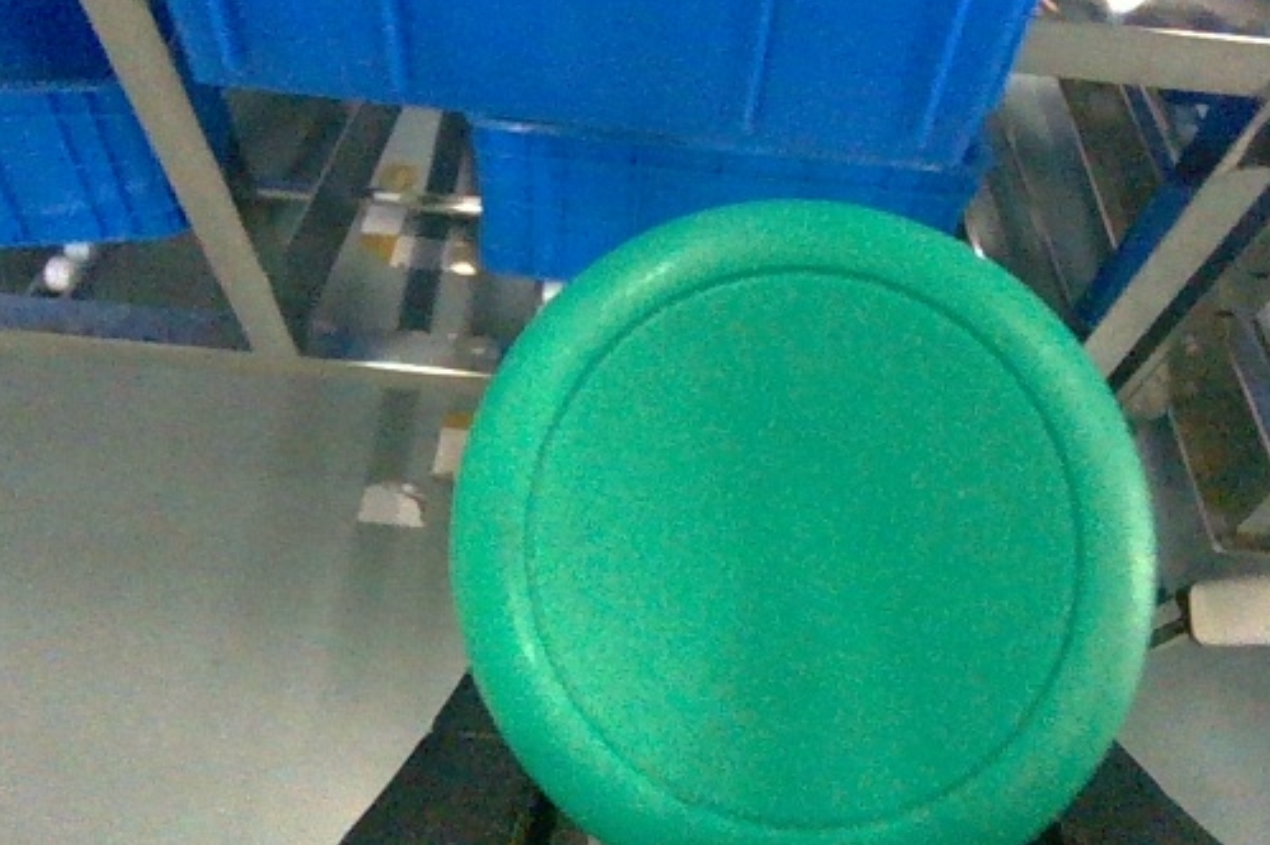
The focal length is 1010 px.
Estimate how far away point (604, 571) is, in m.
0.064
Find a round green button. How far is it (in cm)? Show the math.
Position in the image: (805, 530)
Endpoints: (454, 556), (1151, 556)
Size in the image = 1151 - 454 = 697 px
Actual size ≈ 4.4 cm
Distance from the camera = focal length × actual size / size in the image = 1010 × 4.4 / 697 = 6.4 cm
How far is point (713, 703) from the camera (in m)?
0.063
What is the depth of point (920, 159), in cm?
39.2
